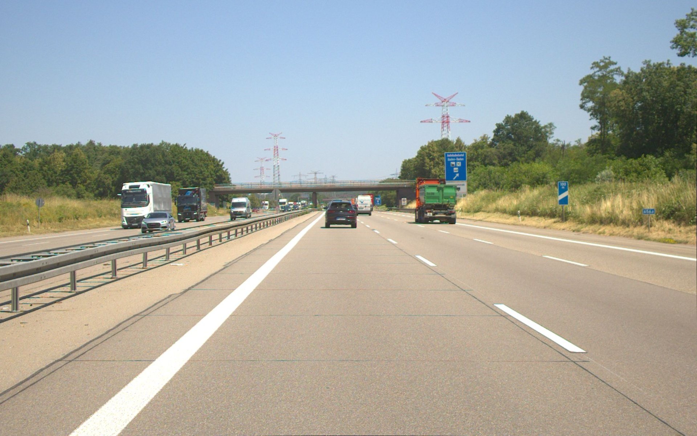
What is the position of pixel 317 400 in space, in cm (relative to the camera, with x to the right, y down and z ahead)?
(-22, 143, 960)

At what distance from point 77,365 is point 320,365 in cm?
227

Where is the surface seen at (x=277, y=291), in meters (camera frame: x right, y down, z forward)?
(-1.15, 1.30, 20.74)

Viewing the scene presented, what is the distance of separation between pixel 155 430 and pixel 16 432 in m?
0.90

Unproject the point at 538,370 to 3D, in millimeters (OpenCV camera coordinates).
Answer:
(1760, 1427, 11394)

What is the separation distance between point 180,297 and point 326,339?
624 cm

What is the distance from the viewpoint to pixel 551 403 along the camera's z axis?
945cm

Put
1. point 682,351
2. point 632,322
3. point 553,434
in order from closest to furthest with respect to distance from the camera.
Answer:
point 553,434
point 682,351
point 632,322

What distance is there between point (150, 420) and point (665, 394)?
4.13 meters

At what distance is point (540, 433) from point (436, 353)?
14.3 feet

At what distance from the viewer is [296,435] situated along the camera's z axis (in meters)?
8.10

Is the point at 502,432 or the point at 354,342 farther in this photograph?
the point at 354,342

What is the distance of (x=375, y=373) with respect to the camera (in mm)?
11059

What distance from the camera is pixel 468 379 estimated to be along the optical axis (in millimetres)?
10826

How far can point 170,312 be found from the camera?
1707cm

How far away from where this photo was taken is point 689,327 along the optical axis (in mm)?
15378

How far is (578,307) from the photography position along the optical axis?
18346 mm

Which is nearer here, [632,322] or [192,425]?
[192,425]

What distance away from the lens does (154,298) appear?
63.8 feet

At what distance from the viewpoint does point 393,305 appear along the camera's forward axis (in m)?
18.2

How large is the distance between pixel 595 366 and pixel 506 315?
5.39 metres

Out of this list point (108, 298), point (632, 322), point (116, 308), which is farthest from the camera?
point (108, 298)
